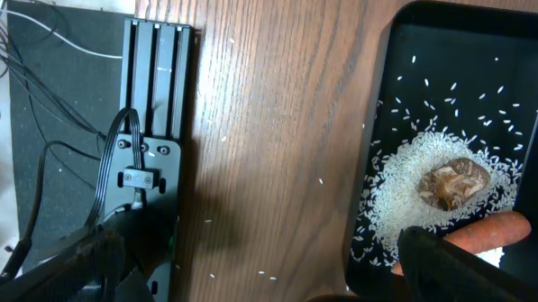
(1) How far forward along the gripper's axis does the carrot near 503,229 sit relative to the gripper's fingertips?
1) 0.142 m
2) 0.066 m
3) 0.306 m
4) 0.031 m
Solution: 1
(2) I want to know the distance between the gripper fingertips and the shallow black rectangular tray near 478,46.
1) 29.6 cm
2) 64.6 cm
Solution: 1
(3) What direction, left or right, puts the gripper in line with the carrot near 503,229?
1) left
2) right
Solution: 2
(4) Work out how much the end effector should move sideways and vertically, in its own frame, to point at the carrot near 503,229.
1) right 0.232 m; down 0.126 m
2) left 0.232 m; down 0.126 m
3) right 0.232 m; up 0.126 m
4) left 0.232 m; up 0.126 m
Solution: 1
